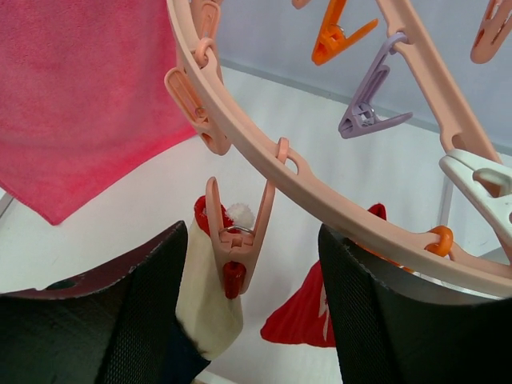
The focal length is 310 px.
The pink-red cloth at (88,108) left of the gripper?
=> yes
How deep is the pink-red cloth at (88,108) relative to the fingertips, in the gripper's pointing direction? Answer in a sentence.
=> Along where the gripper points, the separation between its tips and the pink-red cloth at (88,108) is 22.5 cm.
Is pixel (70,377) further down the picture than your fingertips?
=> Yes.
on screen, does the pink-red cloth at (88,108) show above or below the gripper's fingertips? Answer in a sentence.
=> The pink-red cloth at (88,108) appears above the gripper's fingertips in the shot.
